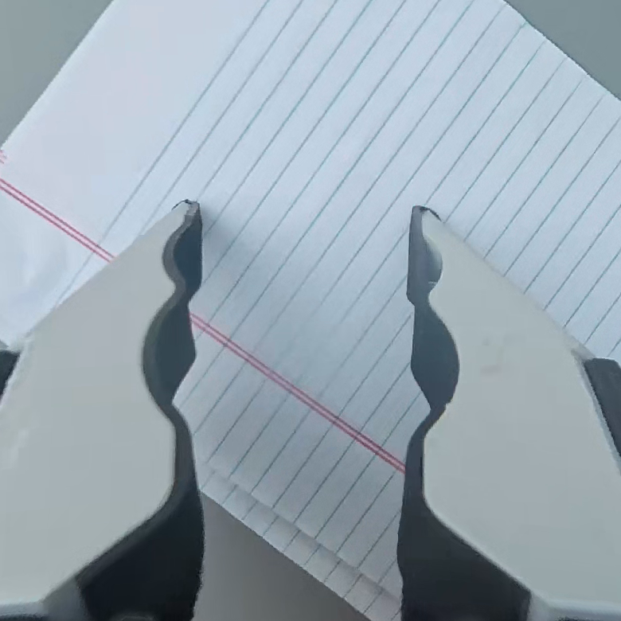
What's the z-distance of pixel <378, 560> from the camera, in centimeters? Format: JSON
Answer: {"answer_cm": 16.3}
How far apart, point to point, are pixel <378, 560> and pixel <567, 201>, in centimeters? Format: JSON
Answer: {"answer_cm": 10.0}
Which object has the greater depth, pixel <261, 423> or pixel <17, 610>? Format: JSON
Answer: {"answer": "pixel <261, 423>"}
Roughly how far is pixel <17, 610> from pixel <483, 13> in the actual scene, in centimeters? Format: JSON
Answer: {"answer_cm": 15.1}
Compute the depth of pixel <265, 516> in camera coordinates. In centimeters, please. Format: JSON
Answer: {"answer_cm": 16.1}
